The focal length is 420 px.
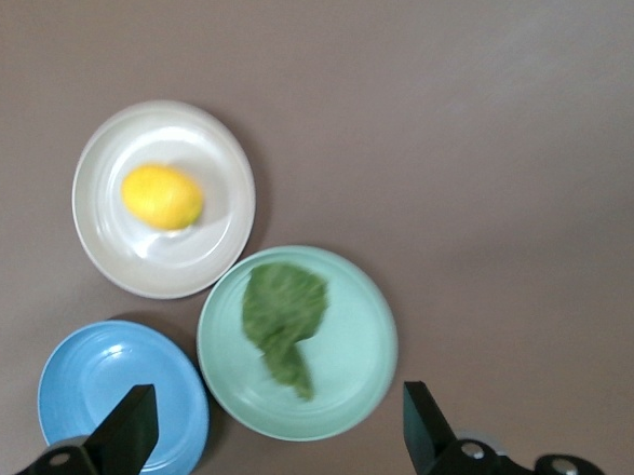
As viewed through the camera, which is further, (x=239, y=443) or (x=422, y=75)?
(x=239, y=443)

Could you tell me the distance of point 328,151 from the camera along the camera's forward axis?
419 mm

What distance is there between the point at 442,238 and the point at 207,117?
0.260m

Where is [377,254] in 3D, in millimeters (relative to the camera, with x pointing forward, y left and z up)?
(421, -60, -17)

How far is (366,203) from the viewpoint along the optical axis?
41.8 cm

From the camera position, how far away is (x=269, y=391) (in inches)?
17.05

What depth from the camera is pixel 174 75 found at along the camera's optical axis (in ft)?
1.414

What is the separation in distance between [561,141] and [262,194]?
0.290 metres

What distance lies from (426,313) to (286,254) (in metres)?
0.151

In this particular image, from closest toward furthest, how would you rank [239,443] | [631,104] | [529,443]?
1. [631,104]
2. [529,443]
3. [239,443]

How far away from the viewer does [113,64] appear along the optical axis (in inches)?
17.23

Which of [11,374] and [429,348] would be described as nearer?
[429,348]

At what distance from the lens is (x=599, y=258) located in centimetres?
39.7

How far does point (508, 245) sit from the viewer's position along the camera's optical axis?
1.332 feet

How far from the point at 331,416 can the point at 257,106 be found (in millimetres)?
323

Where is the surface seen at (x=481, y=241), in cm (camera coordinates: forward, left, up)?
(40.8, -15.9, -0.4)

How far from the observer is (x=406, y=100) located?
407mm

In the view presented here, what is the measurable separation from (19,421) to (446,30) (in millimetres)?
636

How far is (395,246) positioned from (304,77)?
0.633 ft

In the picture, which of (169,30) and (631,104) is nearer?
(631,104)

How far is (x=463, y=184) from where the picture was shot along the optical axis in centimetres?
40.7

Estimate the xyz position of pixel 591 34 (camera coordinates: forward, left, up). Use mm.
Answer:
(384, -251, 187)

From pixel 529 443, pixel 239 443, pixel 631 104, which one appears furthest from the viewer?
pixel 239 443
